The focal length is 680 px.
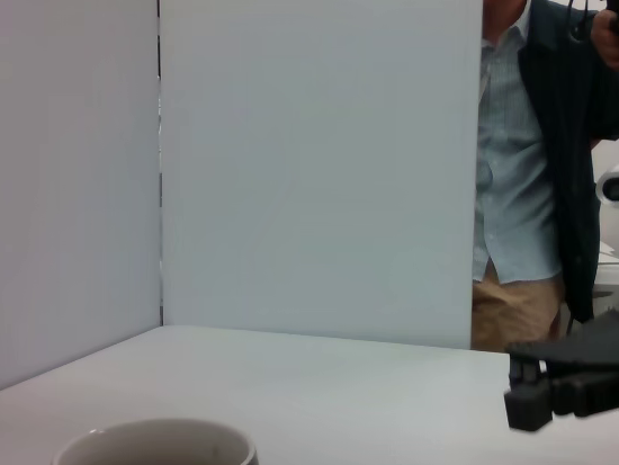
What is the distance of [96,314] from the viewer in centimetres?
74.9

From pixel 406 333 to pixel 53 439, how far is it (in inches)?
16.44

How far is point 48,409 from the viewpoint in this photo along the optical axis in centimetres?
58.1

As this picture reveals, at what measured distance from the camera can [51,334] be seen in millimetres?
681

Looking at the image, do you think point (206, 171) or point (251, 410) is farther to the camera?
point (206, 171)

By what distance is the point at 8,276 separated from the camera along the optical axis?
0.624 m

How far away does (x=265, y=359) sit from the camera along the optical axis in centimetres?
73.2

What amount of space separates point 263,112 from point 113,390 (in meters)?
0.366

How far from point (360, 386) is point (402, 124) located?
299 mm

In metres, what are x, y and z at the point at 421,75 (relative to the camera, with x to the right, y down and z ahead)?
(0.122, -0.171, 0.756)

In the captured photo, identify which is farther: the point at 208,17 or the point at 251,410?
the point at 208,17

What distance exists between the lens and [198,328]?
0.868 metres

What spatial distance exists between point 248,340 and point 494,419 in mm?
333

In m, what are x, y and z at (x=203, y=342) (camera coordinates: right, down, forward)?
(-0.125, 0.129, 0.800)

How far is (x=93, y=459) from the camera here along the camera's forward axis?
0.937ft

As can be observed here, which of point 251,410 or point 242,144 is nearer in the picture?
point 251,410

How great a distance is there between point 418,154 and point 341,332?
229mm

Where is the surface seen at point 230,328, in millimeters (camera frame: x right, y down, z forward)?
(-100, 121, 862)

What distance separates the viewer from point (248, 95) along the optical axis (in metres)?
0.819

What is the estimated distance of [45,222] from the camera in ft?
2.191

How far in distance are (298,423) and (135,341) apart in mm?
318
